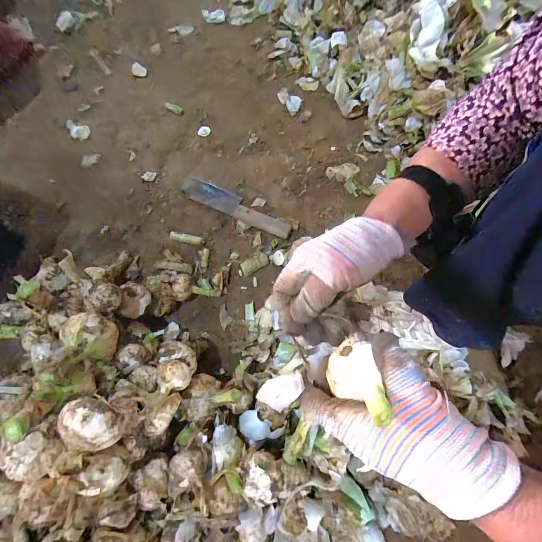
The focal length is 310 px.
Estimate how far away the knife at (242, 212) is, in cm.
60.8
